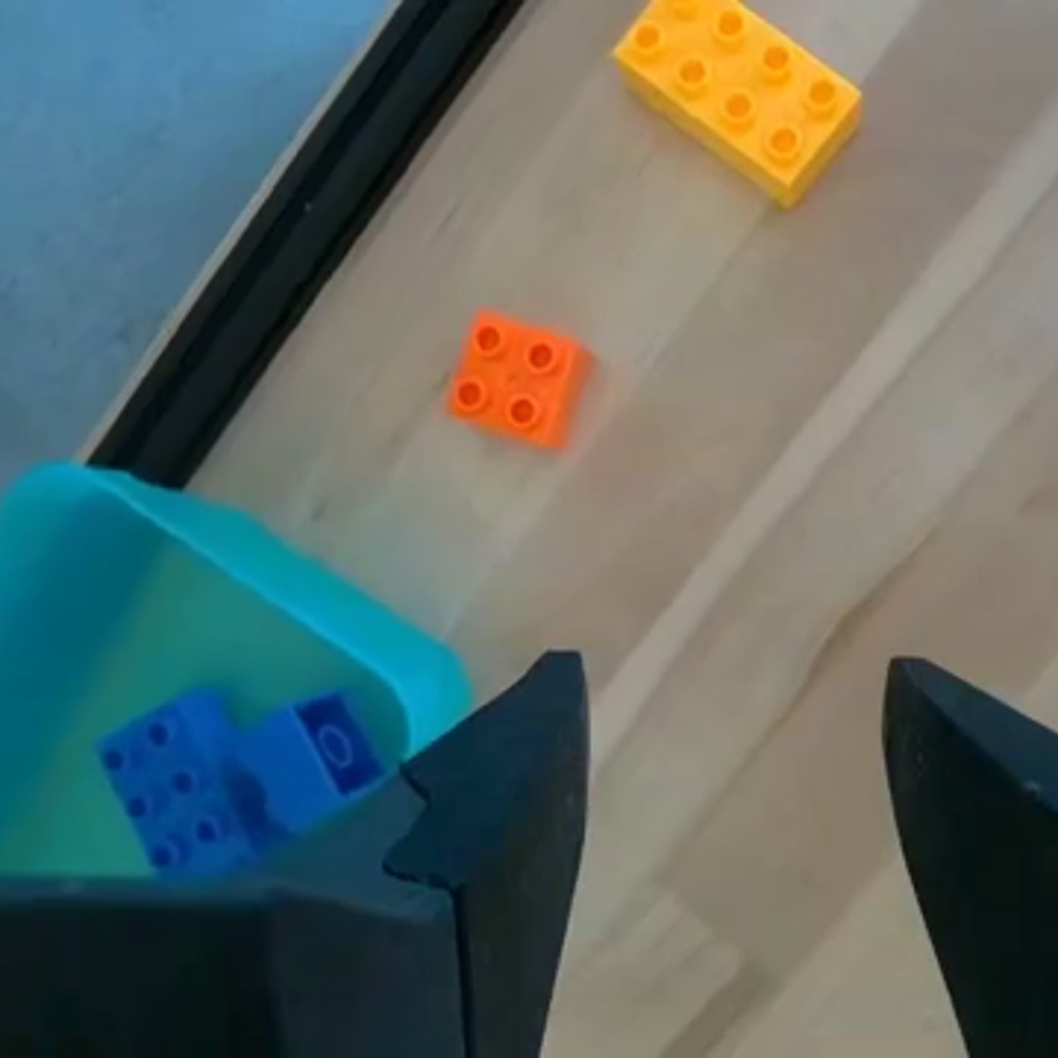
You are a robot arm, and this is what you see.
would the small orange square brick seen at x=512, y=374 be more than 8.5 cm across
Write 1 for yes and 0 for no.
0
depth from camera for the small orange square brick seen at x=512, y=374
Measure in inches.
10.7 in
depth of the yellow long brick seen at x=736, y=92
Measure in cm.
26.1 cm
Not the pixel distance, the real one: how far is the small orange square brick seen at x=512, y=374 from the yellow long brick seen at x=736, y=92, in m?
0.099 m
